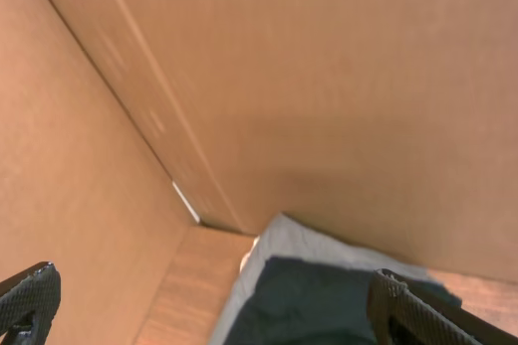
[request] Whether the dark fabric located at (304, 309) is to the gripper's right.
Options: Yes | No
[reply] Yes
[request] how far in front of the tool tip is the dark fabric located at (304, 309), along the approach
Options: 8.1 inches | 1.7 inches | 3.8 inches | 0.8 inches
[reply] 8.1 inches
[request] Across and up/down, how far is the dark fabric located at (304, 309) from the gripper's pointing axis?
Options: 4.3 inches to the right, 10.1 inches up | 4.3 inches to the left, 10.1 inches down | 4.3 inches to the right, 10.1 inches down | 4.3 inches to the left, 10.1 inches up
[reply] 4.3 inches to the right, 10.1 inches down
